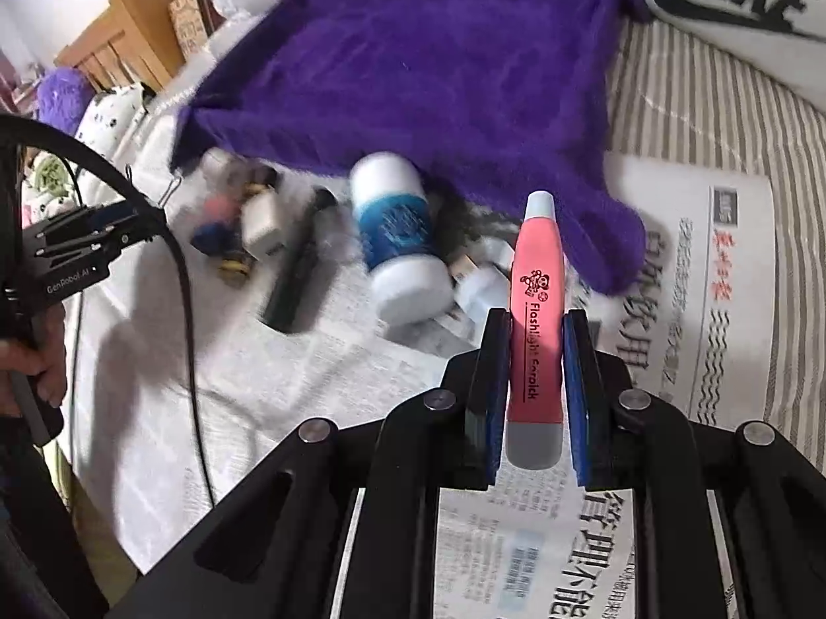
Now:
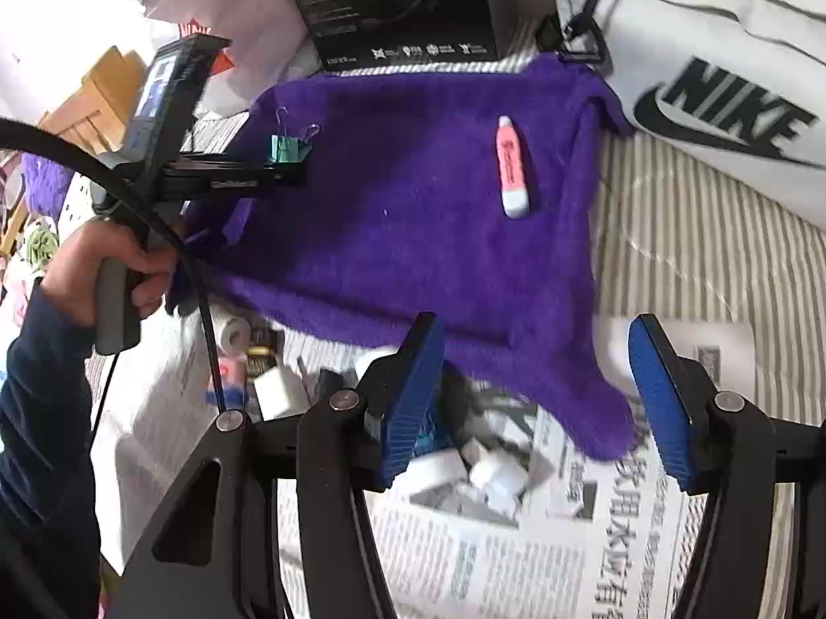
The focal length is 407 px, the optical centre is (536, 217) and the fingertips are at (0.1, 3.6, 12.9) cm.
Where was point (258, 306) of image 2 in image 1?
[262, 147]
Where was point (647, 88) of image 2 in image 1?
out of view
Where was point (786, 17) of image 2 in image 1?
out of view
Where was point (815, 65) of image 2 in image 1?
out of view
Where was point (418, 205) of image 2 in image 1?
[436, 59]
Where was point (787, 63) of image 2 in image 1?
out of view
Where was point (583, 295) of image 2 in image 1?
[595, 122]
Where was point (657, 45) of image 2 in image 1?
out of view
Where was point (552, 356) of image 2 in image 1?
[560, 150]
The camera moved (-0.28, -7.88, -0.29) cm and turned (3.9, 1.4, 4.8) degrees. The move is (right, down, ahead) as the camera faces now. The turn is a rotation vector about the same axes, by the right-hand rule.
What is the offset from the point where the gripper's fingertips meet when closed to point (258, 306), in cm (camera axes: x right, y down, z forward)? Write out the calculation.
In image 1: (262, 147)
Lens distortion: too large to triangulate
Depth by eye ≈ 21.8 cm
Right of the camera ≈ -18.4 cm
Down from the camera ≈ 5.9 cm
From the fingertips = (right, down, depth) - fingertips = (-18.4, 5.9, 21.8) - (0.1, 3.6, 12.9) = (-18.5, 2.3, 8.9) cm
If I closed now, would that point be between the fingertips? no
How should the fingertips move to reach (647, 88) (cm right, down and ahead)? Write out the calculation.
In image 1: out of view, so can't triangulate
Depth by eye ≈ 24.9 cm
Right of the camera ≈ 7.2 cm
Down from the camera ≈ -8.4 cm
From the fingertips = (right, down, depth) - fingertips = (7.2, -8.4, 24.9) - (0.1, 3.6, 12.9) = (7.1, -12.0, 12.0) cm
If I closed now, would that point be between the fingertips? no
